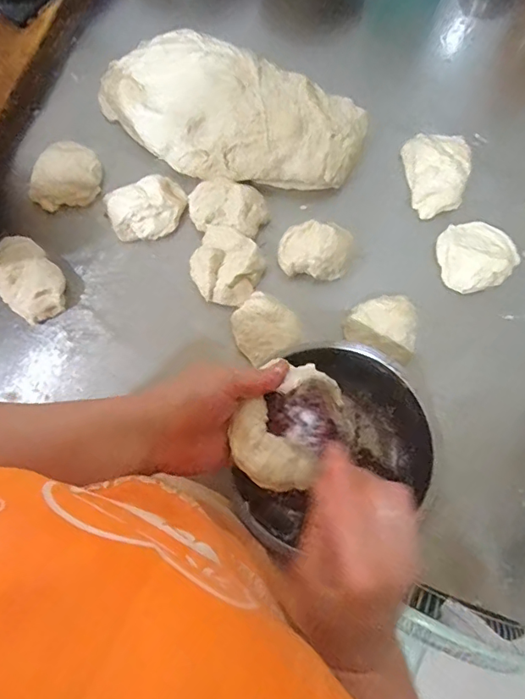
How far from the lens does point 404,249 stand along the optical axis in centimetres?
57.7

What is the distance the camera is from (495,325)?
550 mm

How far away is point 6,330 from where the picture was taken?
21.58 inches

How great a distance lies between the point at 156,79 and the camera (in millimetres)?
581

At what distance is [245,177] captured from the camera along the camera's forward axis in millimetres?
563

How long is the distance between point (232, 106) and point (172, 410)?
14.57 inches

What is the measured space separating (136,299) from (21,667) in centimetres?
42.2

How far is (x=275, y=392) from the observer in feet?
1.340

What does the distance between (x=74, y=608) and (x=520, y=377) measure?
503 millimetres

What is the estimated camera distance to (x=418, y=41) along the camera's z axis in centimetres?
73.4

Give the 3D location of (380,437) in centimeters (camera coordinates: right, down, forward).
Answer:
(12.6, 9.4, 52.4)

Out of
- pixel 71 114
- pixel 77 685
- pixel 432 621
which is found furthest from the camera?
pixel 432 621

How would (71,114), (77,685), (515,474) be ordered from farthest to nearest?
(71,114), (515,474), (77,685)

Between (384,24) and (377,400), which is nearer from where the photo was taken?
(377,400)

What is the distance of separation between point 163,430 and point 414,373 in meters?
0.302

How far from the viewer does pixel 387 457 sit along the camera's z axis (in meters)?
0.512

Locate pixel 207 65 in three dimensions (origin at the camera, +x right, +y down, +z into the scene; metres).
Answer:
(-0.064, -0.332, 0.574)

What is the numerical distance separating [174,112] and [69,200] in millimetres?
158

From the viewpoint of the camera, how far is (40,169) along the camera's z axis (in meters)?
0.558

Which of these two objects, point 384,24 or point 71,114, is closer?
point 71,114

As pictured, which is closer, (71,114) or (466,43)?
(71,114)

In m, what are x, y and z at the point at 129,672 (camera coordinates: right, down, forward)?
(-0.048, 0.115, 0.175)

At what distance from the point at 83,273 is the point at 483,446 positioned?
478 mm
